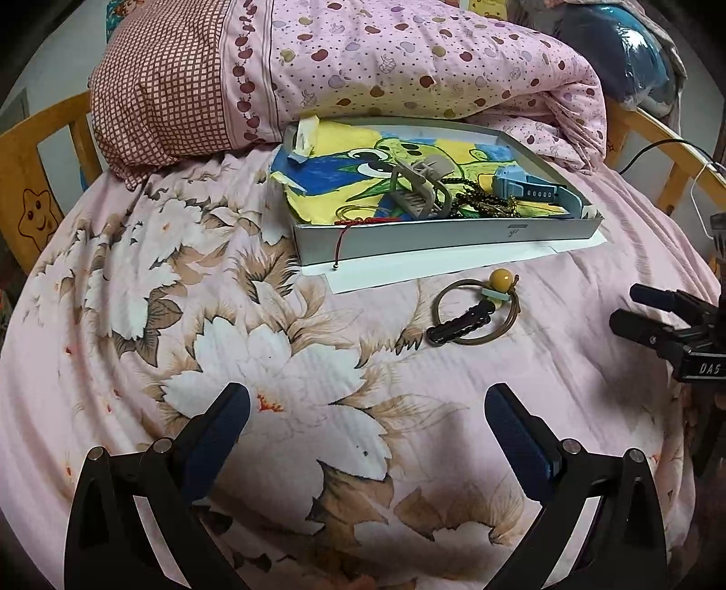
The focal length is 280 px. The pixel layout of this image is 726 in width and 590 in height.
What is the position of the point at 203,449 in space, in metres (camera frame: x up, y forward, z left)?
(-0.044, 0.067, 0.049)

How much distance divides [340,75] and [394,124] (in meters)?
0.12

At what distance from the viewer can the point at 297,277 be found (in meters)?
0.19

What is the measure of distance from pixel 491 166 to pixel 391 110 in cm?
16.2

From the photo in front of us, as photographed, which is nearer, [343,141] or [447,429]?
[447,429]

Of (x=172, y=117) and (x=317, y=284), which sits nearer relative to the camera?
(x=317, y=284)

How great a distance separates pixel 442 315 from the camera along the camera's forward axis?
176 mm

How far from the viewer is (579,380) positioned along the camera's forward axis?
0.483 feet

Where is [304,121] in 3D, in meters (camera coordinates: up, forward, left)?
(0.239, 0.298, 0.077)

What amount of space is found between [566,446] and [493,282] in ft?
0.46

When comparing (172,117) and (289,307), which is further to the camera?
(172,117)

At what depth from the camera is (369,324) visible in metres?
0.17

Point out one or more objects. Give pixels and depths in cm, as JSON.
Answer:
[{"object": "yellow bead", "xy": [502, 276], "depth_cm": 18.0}, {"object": "black clip", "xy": [458, 328], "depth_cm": 16.3}, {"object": "floral bedsheet", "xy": [136, 282], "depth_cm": 17.1}]

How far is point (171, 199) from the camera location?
0.26 m

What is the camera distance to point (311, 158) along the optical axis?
30.5 cm

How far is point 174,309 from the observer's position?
15.7 centimetres

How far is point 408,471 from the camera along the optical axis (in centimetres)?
11.4

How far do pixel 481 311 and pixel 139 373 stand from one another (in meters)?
0.22
